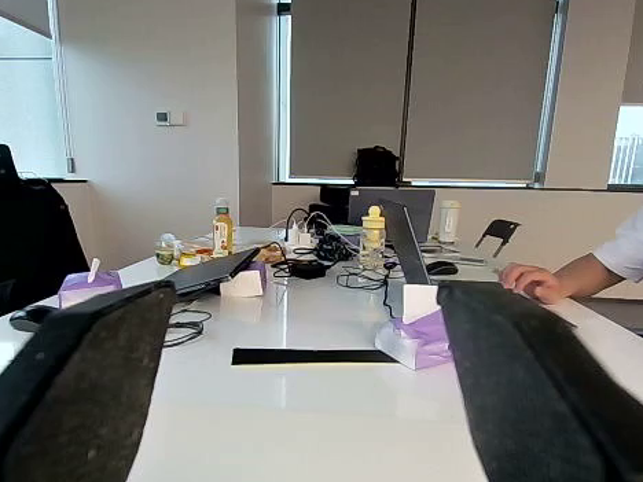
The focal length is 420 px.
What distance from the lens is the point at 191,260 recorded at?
1.138 metres

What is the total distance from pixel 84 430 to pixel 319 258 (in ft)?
3.997

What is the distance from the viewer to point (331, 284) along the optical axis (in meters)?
1.048

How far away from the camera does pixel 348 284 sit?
105.0cm

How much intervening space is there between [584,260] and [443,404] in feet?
2.347

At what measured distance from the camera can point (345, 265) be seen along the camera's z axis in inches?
49.06

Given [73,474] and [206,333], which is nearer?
[73,474]

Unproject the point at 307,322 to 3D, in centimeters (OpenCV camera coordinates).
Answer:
(-2.8, 15.3, 77.4)

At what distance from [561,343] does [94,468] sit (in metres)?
0.079

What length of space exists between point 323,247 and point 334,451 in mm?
930

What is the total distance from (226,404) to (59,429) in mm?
459

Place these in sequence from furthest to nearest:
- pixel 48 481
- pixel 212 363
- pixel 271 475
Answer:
1. pixel 212 363
2. pixel 271 475
3. pixel 48 481

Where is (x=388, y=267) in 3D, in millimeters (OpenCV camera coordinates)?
(195, 78, 1220)

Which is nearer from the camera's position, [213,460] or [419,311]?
[213,460]

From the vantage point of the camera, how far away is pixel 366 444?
1.355ft

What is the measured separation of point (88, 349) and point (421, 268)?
73.1 centimetres

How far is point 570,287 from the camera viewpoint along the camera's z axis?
980mm

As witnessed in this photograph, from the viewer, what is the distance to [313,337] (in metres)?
0.696

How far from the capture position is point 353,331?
0.730 meters

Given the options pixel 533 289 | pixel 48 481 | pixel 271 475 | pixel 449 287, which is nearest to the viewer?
pixel 48 481

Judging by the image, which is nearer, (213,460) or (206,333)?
(213,460)

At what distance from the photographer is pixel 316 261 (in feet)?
4.040

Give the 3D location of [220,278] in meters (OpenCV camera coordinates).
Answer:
(-0.200, 0.074, 0.819)
